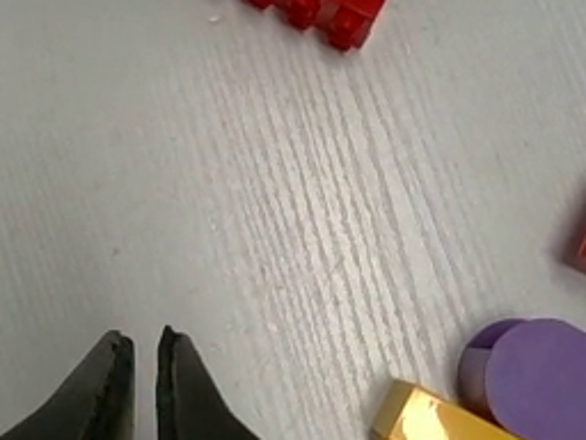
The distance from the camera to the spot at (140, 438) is 97 millimetres.
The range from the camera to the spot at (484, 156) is 322 millimetres.
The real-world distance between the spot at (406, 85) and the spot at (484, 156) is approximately 36 millimetres.
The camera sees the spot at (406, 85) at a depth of 323 millimetres.
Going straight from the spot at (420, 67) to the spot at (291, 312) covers 97 millimetres.
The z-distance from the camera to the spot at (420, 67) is 324 millimetres.
